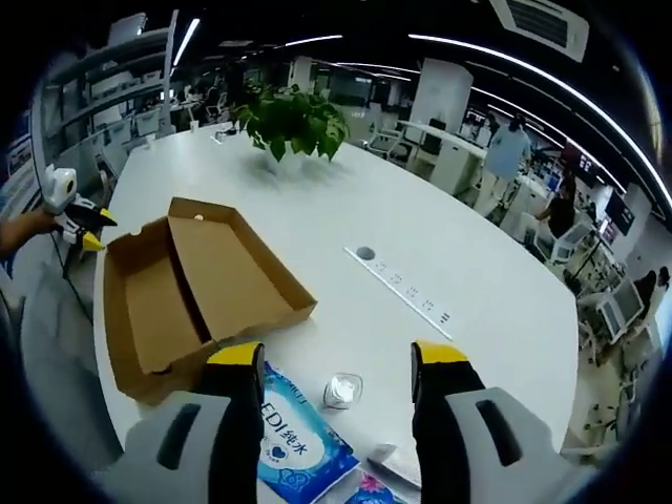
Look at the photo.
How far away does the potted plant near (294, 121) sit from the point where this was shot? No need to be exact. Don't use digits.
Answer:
Five hundred forty-nine millimetres.
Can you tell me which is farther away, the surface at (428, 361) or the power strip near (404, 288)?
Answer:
The power strip near (404, 288).
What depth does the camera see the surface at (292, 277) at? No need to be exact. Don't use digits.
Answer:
Three hundred forty-one millimetres.
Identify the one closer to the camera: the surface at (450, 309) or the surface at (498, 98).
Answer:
The surface at (450, 309).
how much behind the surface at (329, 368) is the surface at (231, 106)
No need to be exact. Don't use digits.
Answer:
Three thousand eight hundred sixty-three millimetres.
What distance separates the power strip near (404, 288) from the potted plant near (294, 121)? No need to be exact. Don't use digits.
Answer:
Five hundred twenty-four millimetres.
